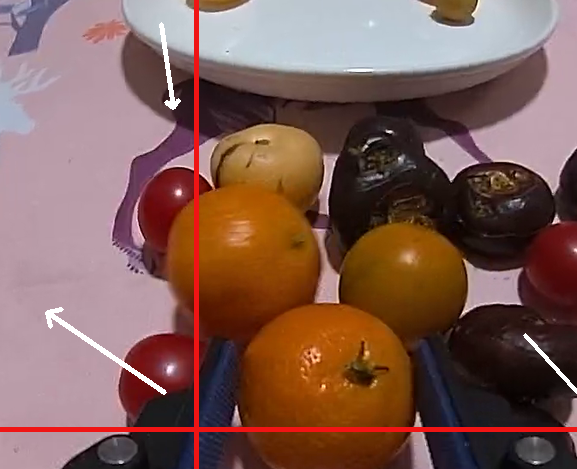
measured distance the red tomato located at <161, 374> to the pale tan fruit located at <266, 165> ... 7.9 cm
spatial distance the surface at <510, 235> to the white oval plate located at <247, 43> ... 18.5 cm
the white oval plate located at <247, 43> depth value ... 28.3 cm
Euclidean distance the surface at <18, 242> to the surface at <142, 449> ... 15.0 cm
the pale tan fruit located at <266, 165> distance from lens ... 17.7 cm
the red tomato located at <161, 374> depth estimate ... 13.2 cm
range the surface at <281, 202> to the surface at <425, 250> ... 4.3 cm
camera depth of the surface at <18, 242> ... 19.8 cm
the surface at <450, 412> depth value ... 8.8 cm
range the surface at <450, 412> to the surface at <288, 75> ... 15.6 cm
